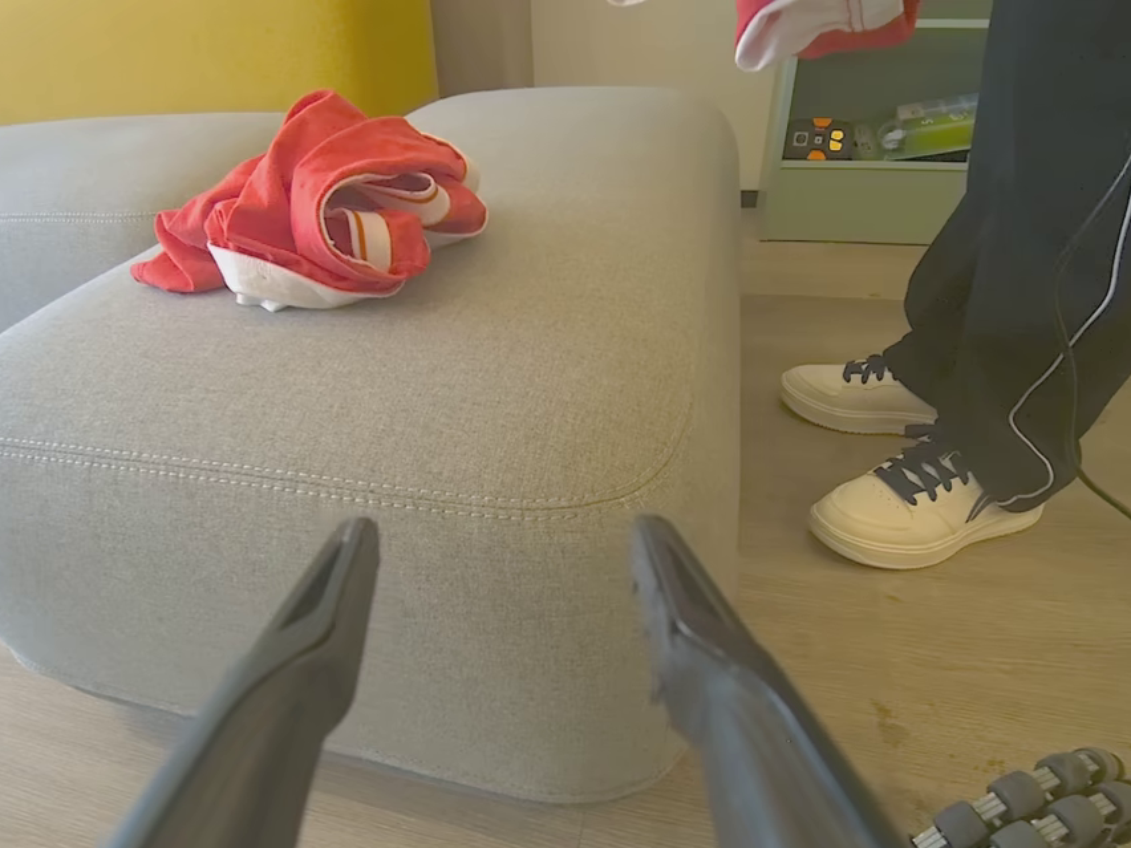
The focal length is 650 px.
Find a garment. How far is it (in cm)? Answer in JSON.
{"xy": [317, 227], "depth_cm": 36.5}
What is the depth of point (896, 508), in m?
0.672
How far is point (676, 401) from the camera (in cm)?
36.0
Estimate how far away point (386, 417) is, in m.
0.337
